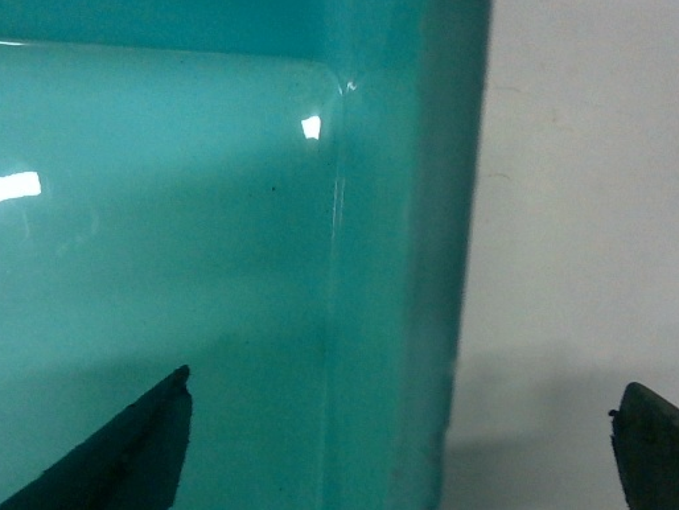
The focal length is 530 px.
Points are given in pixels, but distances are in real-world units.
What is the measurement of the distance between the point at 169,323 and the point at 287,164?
0.169ft

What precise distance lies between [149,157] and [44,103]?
29 millimetres

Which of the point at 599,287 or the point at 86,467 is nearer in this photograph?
the point at 86,467

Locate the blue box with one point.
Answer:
(386, 275)

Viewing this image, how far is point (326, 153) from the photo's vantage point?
0.133 metres

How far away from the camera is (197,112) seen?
0.127 metres

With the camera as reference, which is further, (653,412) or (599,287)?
(599,287)

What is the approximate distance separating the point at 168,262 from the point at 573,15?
0.119 meters

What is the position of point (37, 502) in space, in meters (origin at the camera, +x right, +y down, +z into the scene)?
(-0.039, 0.032, 0.068)

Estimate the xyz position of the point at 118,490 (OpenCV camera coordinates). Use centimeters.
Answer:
(-3.1, 3.4, 7.5)

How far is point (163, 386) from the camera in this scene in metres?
0.094

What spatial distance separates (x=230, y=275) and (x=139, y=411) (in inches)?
1.97

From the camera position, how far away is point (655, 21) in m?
0.132

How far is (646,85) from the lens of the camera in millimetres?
134

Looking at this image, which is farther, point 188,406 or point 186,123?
point 186,123

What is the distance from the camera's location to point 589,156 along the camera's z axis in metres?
0.135

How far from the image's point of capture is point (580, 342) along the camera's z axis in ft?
0.458

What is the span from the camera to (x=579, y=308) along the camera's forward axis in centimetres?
13.9
